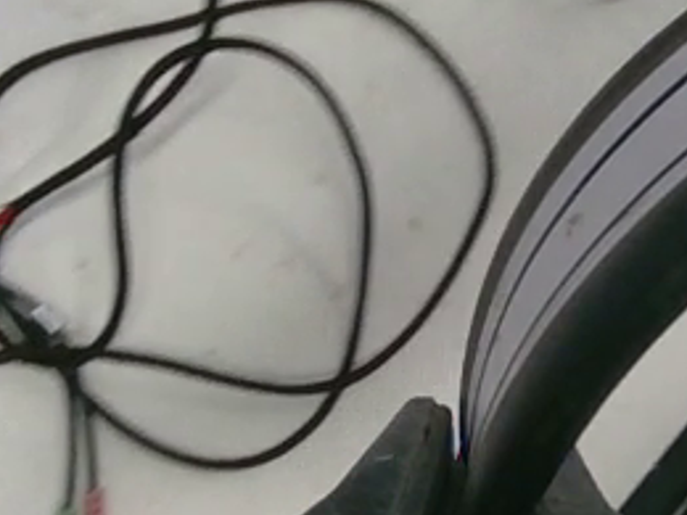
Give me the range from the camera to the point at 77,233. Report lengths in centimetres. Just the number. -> 43.3
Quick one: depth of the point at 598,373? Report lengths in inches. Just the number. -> 3.6
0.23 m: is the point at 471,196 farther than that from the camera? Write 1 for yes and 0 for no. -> 1
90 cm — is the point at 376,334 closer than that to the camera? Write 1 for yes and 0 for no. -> 1
